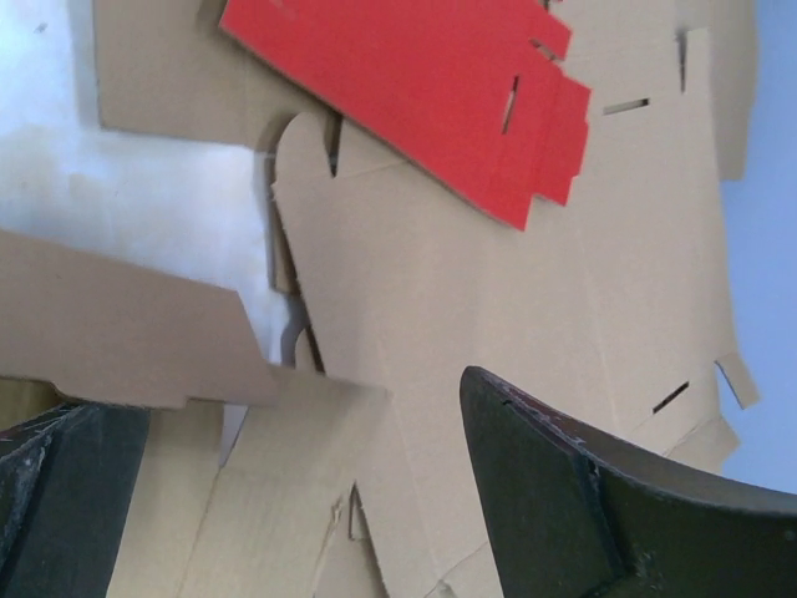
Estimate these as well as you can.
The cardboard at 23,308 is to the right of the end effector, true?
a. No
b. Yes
a
